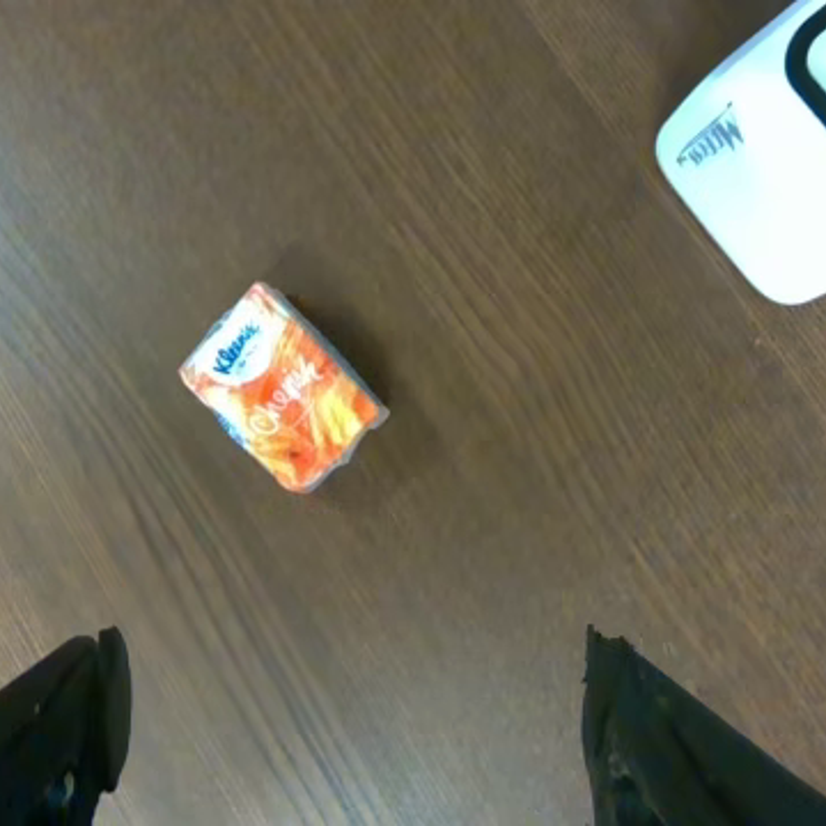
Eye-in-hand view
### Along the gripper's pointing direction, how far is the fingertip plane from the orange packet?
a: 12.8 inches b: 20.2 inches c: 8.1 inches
c

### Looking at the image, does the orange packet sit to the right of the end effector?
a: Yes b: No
b

